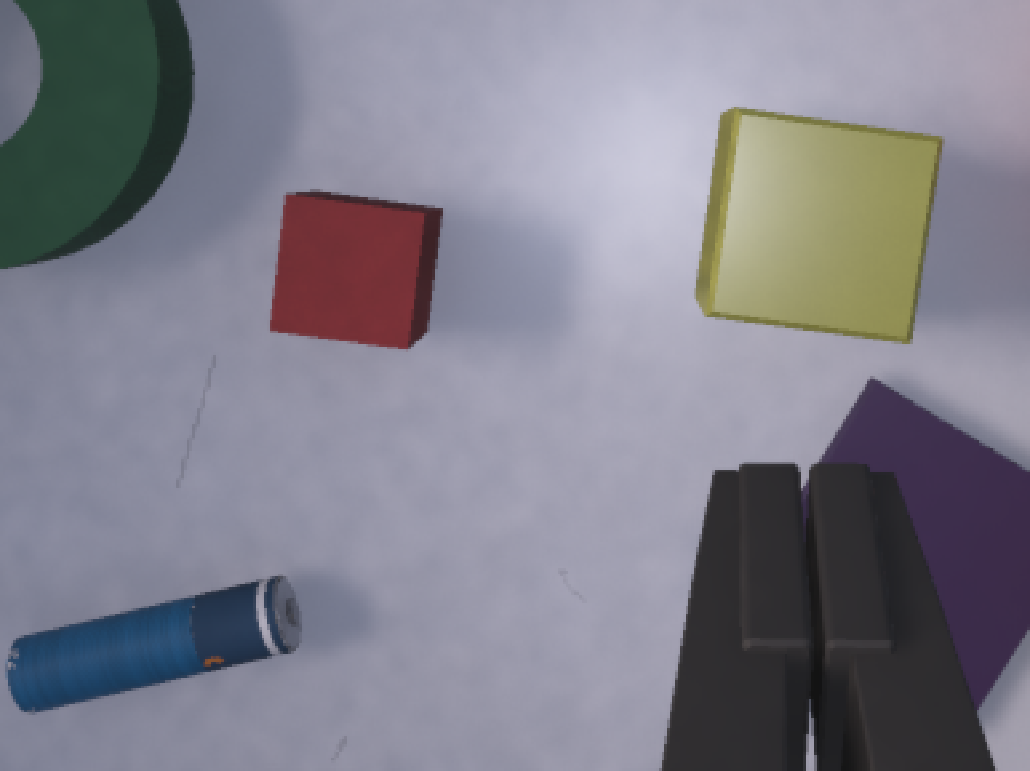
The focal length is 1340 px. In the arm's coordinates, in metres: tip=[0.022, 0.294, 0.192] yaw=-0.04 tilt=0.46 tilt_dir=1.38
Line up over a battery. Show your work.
Battery: at (153, 644)
Spot straight below the gripper: (727, 378)
Offset right in the image ≈ -0.104 m
Offset up in the image ≈ -0.046 m
Image right, in the arm's axes = (cos(yaw), sin(yaw)) = (cos(-0.04), sin(-0.04)) = (0.999, -0.040)
Image up, in the arm's axes = (-sin(yaw), cos(yaw)) = (0.040, 0.999)
Move = offset right × image right + offset up × image up = -0.104 × (0.999, -0.040) + (-0.046) × (0.040, 0.999) = (-0.106, -0.042) m
Target = tip + move = (0.022, 0.294) + (-0.106, -0.042) = (-0.084, 0.252) m
Length of the move = √((-0.106)² + (-0.042)²) = 0.114 m
Lined up before the move (within 0.02 m)? 0.114 ≥ 0.02, so no
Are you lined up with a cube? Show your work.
Cube: at (817, 225)
Spot straight below the gripper: (727, 378)
Offset right in the image ≈ 0.012 m
Offset up in the image ≈ 0.031 m
Image right, in the arm's axes = (cos(yaw), sin(yaw)) = (cos(-0.04), sin(-0.04)) = (0.999, -0.040)
Image up, in the arm's axes = (-sin(yaw), cos(yaw)) = (0.040, 0.999)
Move = offset right × image right + offset up × image up = 0.012 × (0.999, -0.040) + 0.031 × (0.040, 0.999) = (0.013, 0.030) m
Target = tip + move = (0.022, 0.294) + (0.013, 0.030) = (0.035, 0.324) m
Length of the move = √(0.013² + 0.030²) = 0.033 m
Lined up (within 0.02 m)? 0.033 ≥ 0.02, so no
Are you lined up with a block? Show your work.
Block: at (356, 270)
Spot straight below the gripper: (727, 378)
Offset right in the image ≈ -0.065 m
Offset up in the image ≈ 0.022 m
Image right, in the arm's axes = (cos(yaw), sin(yaw)) = (cos(-0.04), sin(-0.04)) = (0.999, -0.040)
Image up, in the arm's axes = (-sin(yaw), cos(yaw)) = (0.040, 0.999)
Move = offset right × image right + offset up × image up = -0.065 × (0.999, -0.040) + 0.022 × (0.040, 0.999) = (-0.064, 0.025) m
Target = tip + move = (0.022, 0.294) + (-0.064, 0.025) = (-0.042, 0.319) m
Length of the move = √((-0.064)² + 0.025²) = 0.069 m
Lined up (within 0.02 m)? 0.069 ≥ 0.02, so no
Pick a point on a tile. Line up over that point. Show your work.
Tile: at (967, 524)
Spot straight below the gripper: (727, 378)
Offset right in the image ≈ 0.046 m
Offset up in the image ≈ -0.027 m
Image right, in the arm's axes = (cos(yaw), sin(yaw)) = (cos(-0.04), sin(-0.04)) = (0.999, -0.040)
Image up, in the arm's axes = (-sin(yaw), cos(yaw)) = (0.040, 0.999)
Move = offset right × image right + offset up × image up = 0.046 × (0.999, -0.040) + (-0.027) × (0.040, 0.999) = (0.045, -0.029) m
Target = tip + move = (0.022, 0.294) + (0.045, -0.029) = (0.067, 0.265) m
Length of the move = √(0.045² + (-0.029)²) = 0.054 m
Lined up before the move (within 0.02 m)? 0.054 ≥ 0.02, so no
